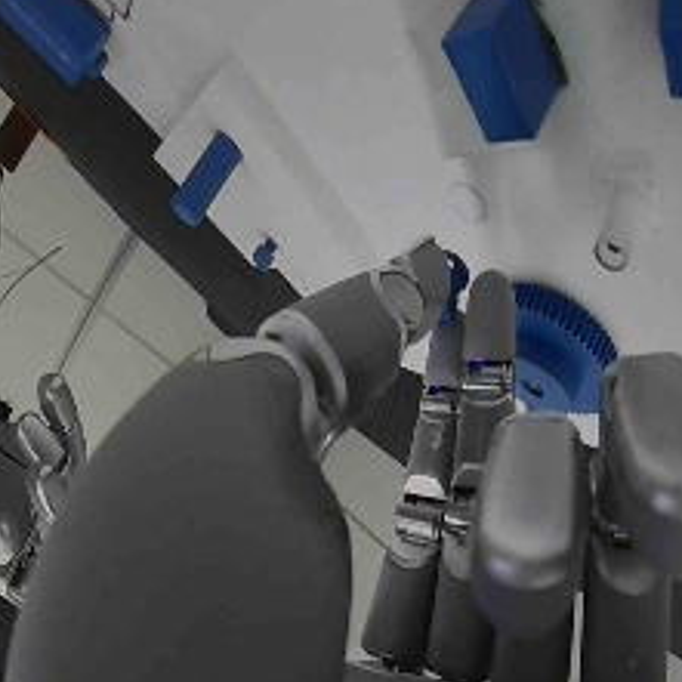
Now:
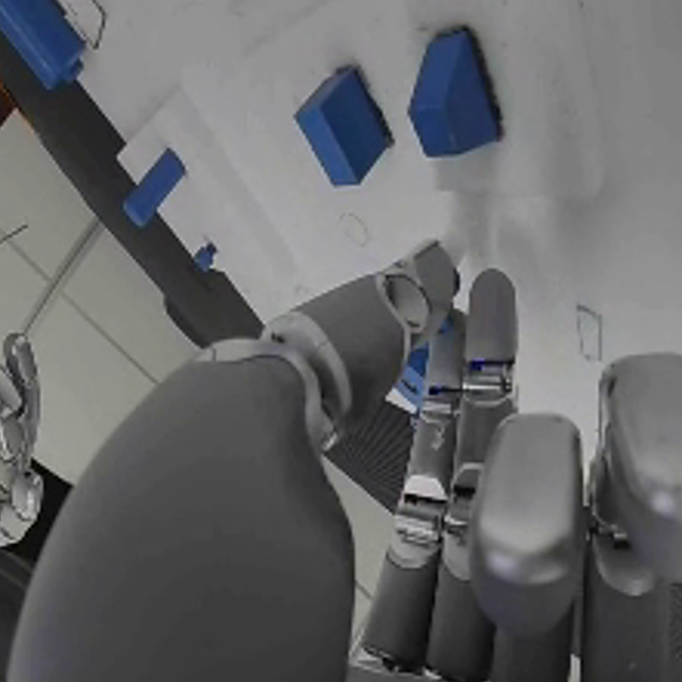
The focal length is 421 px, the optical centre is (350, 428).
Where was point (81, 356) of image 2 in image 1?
[126, 370]
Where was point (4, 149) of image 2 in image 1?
[32, 172]
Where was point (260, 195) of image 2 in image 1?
[337, 175]
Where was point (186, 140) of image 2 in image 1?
[242, 119]
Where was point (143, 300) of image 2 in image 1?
[187, 311]
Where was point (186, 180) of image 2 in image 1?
[243, 167]
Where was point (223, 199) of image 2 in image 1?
[290, 184]
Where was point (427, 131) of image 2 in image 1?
out of view
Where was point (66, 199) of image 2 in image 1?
[99, 213]
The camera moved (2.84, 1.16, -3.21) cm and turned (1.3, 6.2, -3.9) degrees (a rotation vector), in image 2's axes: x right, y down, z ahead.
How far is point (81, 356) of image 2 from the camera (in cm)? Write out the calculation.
Match in image 1: (126, 370)
Lens distortion: too large to triangulate
Estimated depth ~ 193.9 cm
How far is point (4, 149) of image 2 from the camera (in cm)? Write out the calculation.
Match in image 1: (32, 172)
Lens distortion: too large to triangulate
Estimated depth ~ 119.1 cm
